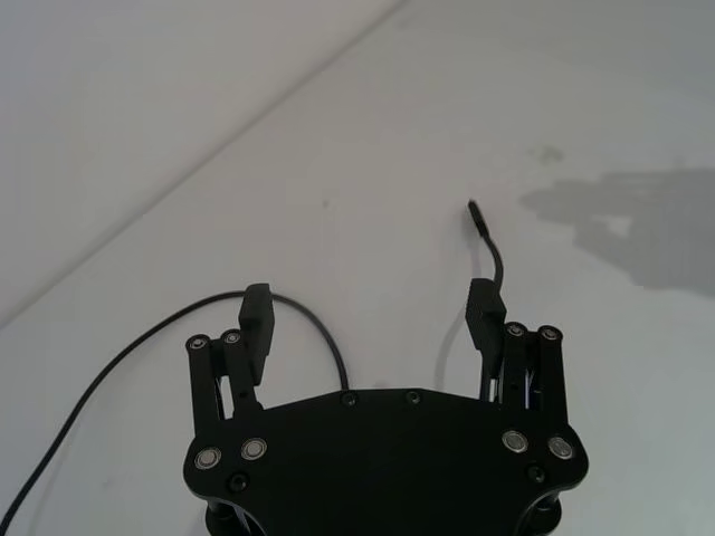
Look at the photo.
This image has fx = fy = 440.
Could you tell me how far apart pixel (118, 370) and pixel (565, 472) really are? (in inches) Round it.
Around 15 in, point to point.
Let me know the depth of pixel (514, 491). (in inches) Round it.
I'd estimate 3 in.
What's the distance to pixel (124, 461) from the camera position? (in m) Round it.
Roughly 0.33 m from the viewpoint.
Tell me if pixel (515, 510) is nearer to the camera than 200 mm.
Yes.
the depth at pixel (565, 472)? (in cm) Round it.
Estimated at 9 cm.
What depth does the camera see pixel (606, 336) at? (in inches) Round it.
Close to 11 in.
